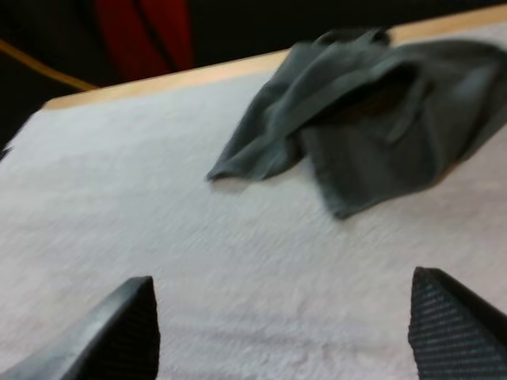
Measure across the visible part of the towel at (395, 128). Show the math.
Physical size ≈ 29.3 cm
Edge pixels: (247, 109), (487, 140)
Apparent size = √((487 − 247)² + (140 − 109)²) = 242 px
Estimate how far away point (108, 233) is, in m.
0.607
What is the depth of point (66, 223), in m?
0.658
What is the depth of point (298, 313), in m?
0.421
